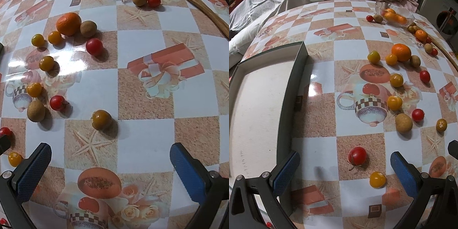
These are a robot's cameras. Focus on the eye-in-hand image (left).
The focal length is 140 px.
Prompt: What depth would a depth sensor at the camera report for the dull yellow-brown tomato @ (101,120), in inches? Round it.
Response: 6

Prompt: If I'm looking through this camera, how far away is the long curved wooden stick @ (212,16), in inches? Round it.
Response: 6

Prompt: How about the dull yellow-brown tomato @ (101,120), does it exceed 2 inches across? Yes or no?
Response: No

Prompt: The dull yellow-brown tomato @ (101,120) is how far from the long curved wooden stick @ (212,16), in inches? Round it.
Response: 10

